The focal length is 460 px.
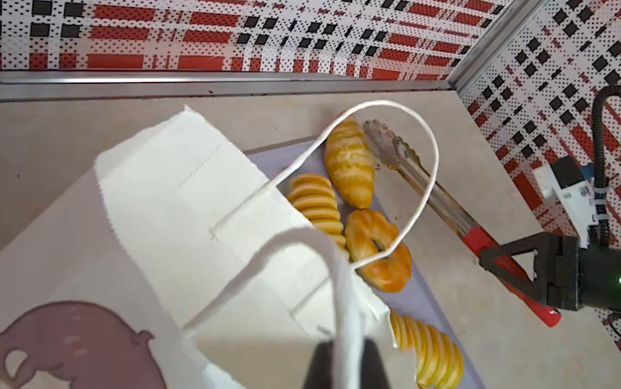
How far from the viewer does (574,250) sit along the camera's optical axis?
44.9 centimetres

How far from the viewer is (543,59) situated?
82.0cm

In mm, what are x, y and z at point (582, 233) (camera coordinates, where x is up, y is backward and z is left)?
(-37, -483, -287)

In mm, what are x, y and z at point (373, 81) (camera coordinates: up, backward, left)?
(194, -820, -117)

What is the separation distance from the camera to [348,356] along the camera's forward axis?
0.300ft

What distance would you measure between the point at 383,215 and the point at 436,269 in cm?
10.7

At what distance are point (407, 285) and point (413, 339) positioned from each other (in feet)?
0.324

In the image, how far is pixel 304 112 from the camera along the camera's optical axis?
701 mm

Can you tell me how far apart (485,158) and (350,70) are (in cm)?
29.5

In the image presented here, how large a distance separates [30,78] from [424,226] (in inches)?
21.48

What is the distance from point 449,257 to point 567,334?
8.38 inches

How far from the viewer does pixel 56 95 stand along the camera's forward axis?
21.64 inches

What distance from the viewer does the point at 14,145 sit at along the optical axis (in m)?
0.499

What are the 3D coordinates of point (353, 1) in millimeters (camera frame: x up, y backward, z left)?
(280, -678, -69)

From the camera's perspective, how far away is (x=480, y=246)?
535 mm

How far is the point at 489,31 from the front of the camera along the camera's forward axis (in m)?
0.865

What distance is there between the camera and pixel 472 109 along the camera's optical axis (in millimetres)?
966

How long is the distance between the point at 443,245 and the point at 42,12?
0.586 metres
